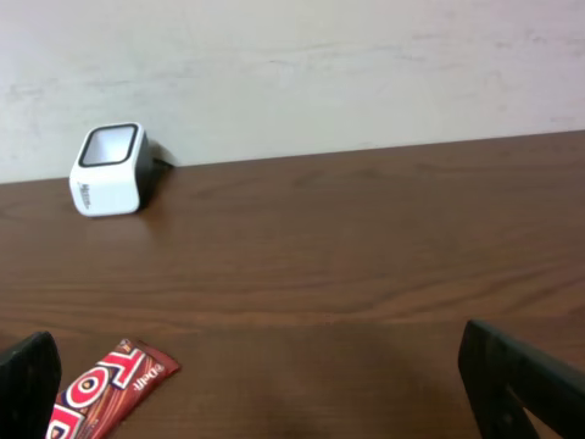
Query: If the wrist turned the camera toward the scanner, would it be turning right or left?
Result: Left
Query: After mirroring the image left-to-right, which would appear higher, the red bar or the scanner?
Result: The scanner
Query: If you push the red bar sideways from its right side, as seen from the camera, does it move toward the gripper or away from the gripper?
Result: Away from the gripper
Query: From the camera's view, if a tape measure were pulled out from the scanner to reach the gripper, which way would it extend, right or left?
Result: Right
